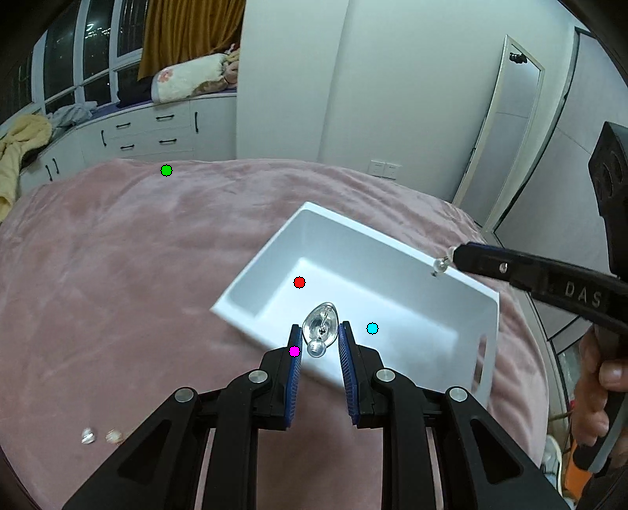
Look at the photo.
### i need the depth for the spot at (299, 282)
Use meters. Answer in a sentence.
Its depth is about 0.351m.

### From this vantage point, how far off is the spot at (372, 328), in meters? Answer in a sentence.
I'd say 0.317m.

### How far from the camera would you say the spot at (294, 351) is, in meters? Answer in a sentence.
The depth is 0.097m.

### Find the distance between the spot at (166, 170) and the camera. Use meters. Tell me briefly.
0.481m or so.

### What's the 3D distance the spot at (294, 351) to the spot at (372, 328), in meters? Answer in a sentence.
It comes to 0.241m.

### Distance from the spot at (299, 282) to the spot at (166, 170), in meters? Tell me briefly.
0.459m or so.

